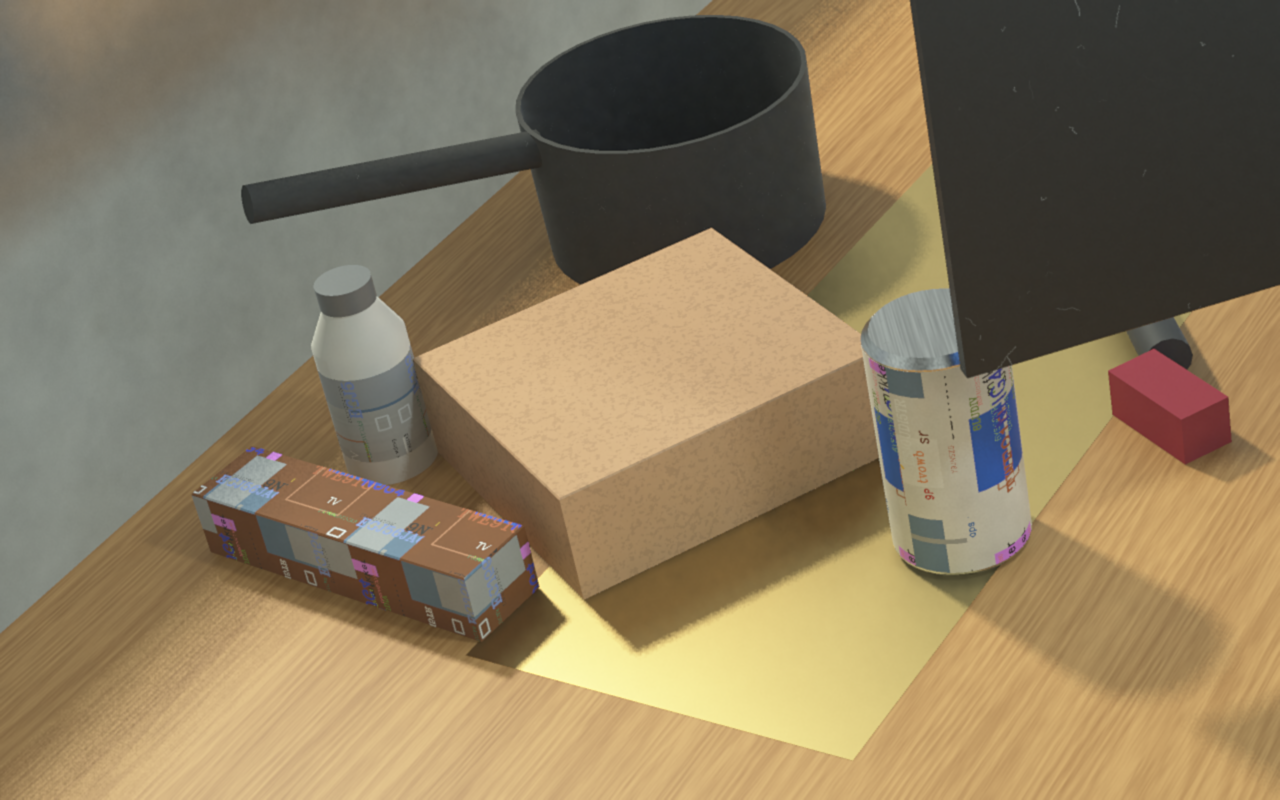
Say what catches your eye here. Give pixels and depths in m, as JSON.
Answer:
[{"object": "pot", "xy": [628, 110], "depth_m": 1.591}, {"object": "box", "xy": [368, 541], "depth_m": 1.261}]

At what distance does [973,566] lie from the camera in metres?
1.21

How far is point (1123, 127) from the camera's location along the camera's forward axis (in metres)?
1.08

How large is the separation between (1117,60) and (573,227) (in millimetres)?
478

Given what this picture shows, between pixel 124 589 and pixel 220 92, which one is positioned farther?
pixel 220 92

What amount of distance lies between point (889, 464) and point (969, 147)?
186 mm

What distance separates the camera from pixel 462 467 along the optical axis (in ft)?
4.45

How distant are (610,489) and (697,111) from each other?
16.72 inches

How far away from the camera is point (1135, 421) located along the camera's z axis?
1285 millimetres

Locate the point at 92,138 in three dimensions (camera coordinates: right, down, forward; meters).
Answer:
(-0.330, -0.158, 1.573)

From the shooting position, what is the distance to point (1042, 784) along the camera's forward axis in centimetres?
109.0

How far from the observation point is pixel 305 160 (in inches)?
68.66

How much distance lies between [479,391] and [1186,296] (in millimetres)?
368

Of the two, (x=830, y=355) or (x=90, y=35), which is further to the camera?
(x=90, y=35)

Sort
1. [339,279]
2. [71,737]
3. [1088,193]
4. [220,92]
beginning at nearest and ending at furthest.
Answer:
1. [1088,193]
2. [71,737]
3. [339,279]
4. [220,92]

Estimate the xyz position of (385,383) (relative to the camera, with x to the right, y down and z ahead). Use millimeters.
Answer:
(-131, -8, 1341)

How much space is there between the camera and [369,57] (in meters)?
1.78

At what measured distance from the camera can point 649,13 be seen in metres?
2.07
